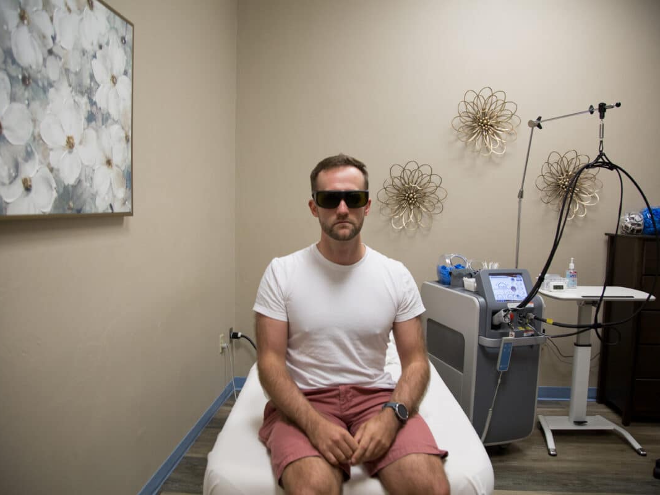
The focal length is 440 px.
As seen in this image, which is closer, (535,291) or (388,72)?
(535,291)

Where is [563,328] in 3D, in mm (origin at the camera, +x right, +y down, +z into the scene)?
(1513, 526, 2857)

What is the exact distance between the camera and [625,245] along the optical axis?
2.60 metres

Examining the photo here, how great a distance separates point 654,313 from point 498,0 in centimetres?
205

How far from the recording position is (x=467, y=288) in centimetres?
222

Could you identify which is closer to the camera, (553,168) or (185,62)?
(185,62)

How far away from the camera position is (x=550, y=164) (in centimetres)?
276

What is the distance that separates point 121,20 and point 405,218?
1880 millimetres

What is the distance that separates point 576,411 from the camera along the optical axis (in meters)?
2.34

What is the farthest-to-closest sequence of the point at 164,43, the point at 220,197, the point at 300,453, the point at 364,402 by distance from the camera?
the point at 220,197 > the point at 164,43 > the point at 364,402 > the point at 300,453

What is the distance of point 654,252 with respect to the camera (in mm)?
2417

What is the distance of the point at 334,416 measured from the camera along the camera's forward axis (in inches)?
52.5

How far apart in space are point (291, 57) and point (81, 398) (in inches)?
88.8

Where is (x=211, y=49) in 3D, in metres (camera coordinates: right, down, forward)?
(-0.64, -1.08, 2.42)

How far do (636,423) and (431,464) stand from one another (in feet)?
6.76

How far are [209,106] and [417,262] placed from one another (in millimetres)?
1553

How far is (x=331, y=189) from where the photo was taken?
1.41 metres

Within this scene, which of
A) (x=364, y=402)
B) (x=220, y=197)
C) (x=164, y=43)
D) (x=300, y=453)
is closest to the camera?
(x=300, y=453)

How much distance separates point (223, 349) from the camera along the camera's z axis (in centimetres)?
275

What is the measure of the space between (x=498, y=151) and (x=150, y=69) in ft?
6.70

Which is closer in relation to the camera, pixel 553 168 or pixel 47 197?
pixel 47 197

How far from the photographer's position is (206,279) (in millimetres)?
2436

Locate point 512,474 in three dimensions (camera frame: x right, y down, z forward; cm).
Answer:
(83, 104, 202)
